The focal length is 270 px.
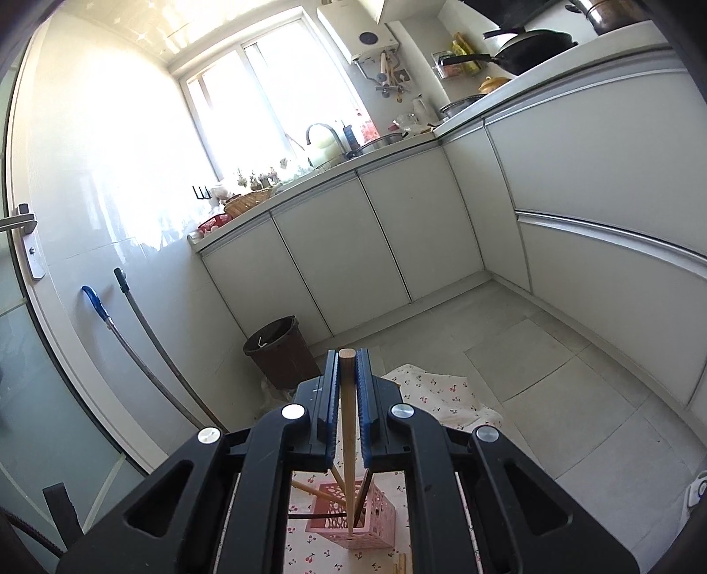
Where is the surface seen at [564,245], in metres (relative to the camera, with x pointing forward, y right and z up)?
(0.568, 0.593, 0.128)

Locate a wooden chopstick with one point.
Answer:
(349, 442)

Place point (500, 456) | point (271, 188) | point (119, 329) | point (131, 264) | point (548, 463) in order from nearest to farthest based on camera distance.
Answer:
point (500, 456) < point (548, 463) < point (119, 329) < point (131, 264) < point (271, 188)

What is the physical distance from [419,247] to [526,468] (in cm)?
118.6

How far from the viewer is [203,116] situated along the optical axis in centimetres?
148.3

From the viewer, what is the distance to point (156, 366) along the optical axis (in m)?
0.66

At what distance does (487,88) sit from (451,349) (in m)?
1.18

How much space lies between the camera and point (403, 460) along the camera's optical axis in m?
0.07

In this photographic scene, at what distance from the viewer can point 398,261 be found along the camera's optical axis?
1.20m

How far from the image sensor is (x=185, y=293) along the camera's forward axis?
3.143ft

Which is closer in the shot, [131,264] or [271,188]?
[131,264]

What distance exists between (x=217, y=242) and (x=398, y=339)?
940 millimetres

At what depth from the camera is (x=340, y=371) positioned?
115 mm

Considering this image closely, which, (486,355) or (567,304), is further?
(486,355)

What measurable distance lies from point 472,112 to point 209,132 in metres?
1.75

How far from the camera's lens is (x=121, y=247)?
0.66m

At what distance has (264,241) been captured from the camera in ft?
3.74

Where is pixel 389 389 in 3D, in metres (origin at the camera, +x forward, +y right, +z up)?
(0.091, 0.014, -0.034)

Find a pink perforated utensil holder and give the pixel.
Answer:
[354,521]
